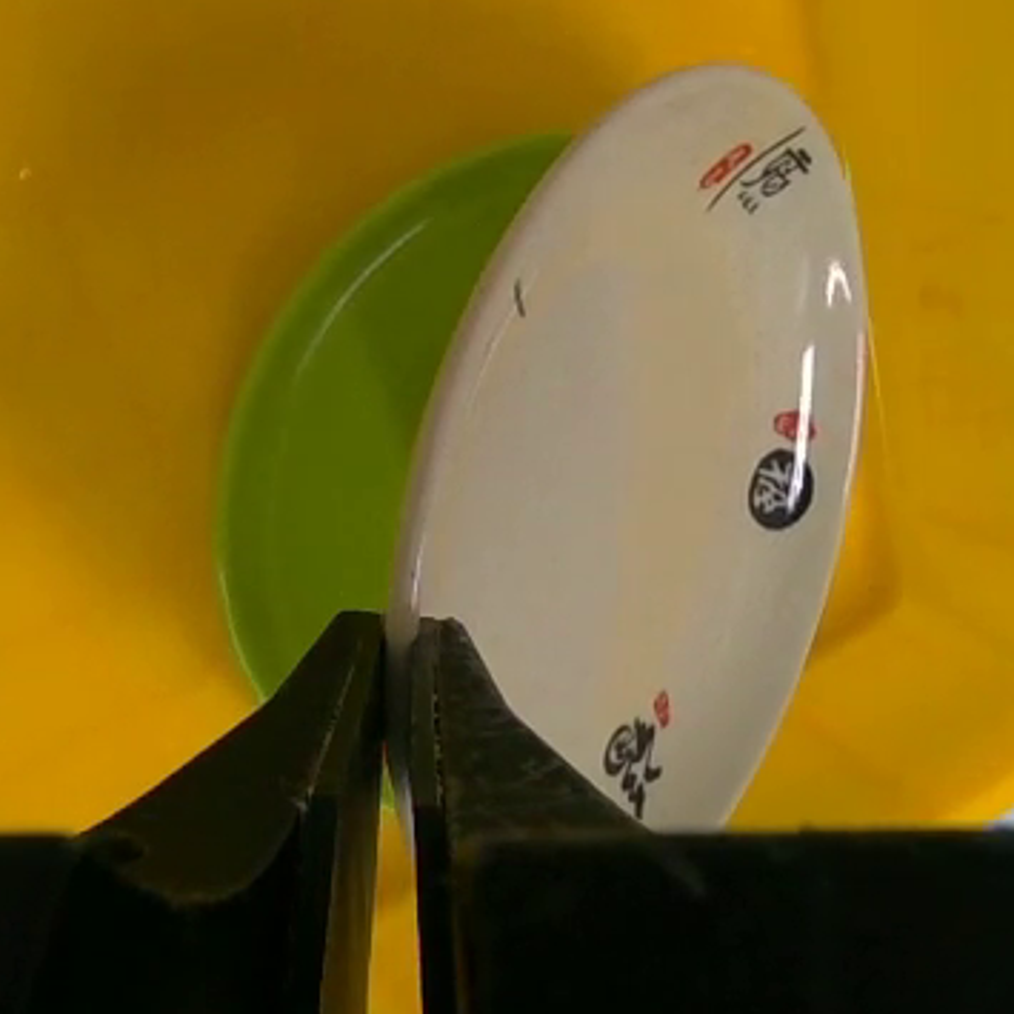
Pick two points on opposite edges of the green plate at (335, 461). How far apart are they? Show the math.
Actual size ~ 10.5 cm
Edges: (245, 668), (441, 165)
Apparent size = sqrt((441 - 245)**2 + (668 - 165)**2) = 540 px
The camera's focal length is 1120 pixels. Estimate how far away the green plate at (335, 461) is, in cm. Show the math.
Distance from the camera = focal length * actual size / apparent size = 1120 * 10.5 / 540 = 21.8 cm
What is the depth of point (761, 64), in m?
0.238
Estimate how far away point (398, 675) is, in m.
0.133
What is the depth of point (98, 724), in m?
0.224
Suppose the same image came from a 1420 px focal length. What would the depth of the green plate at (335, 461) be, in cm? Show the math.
Distance from the camera = focal length * actual size / apparent size = 1420 * 10.5 / 540 = 27.6 cm
